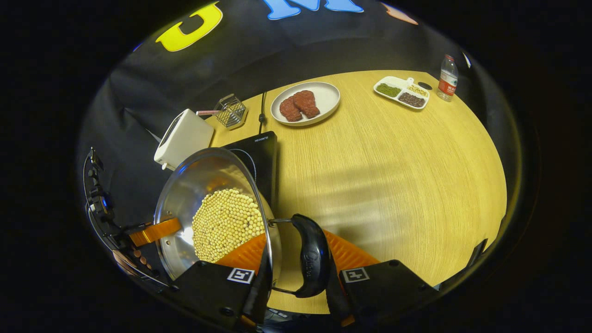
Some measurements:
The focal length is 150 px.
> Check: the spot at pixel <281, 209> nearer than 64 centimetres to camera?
Yes.
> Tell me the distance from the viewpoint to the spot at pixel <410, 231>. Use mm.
Roughly 170 millimetres.
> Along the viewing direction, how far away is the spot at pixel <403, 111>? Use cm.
Roughly 27.0 centimetres.
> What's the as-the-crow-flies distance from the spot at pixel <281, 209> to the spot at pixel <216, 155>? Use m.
Roughly 0.165 metres.
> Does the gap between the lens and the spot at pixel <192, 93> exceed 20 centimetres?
Yes.
